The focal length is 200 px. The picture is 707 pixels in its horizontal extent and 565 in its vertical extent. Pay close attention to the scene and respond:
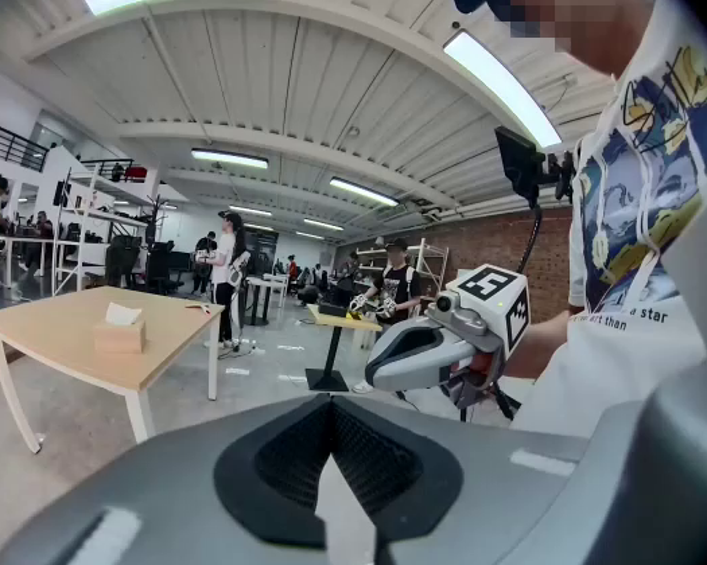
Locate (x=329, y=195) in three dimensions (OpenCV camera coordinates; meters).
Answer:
(-0.526, -2.003, 4.479)

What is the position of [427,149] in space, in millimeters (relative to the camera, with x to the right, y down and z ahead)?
(955, -1672, 2304)

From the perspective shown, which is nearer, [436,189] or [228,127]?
[228,127]

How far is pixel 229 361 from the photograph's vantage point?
1.785 metres

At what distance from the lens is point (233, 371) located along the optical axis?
163.0 cm

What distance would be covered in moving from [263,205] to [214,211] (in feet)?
4.490

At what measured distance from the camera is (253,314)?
3063mm

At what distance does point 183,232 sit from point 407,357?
6428mm

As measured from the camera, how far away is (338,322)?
163.3 centimetres

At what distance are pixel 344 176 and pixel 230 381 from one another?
3543 millimetres

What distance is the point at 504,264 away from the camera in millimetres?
2580

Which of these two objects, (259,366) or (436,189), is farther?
(436,189)

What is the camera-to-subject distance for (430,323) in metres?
0.226

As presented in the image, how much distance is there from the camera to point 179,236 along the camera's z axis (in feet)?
14.287

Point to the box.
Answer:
(119, 336)

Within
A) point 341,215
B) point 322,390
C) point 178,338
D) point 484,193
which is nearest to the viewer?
point 178,338

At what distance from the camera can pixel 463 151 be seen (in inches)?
83.94

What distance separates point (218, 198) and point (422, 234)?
17.115ft
